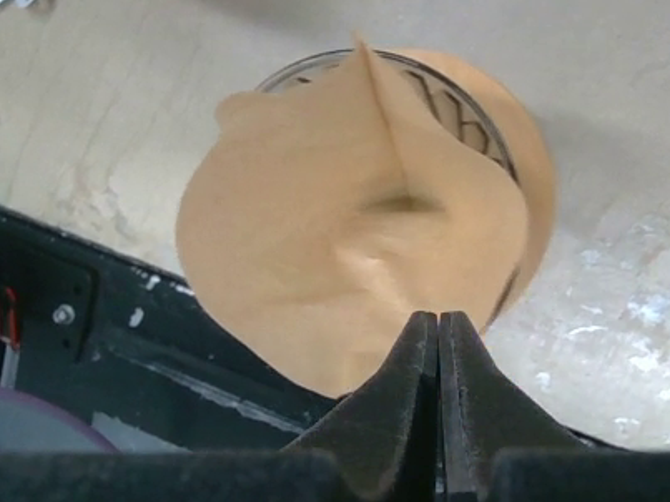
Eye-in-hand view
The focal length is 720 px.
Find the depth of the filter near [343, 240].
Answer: 11.0 inches
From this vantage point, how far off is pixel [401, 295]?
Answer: 10.2 inches
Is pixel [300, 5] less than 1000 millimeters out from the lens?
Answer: yes
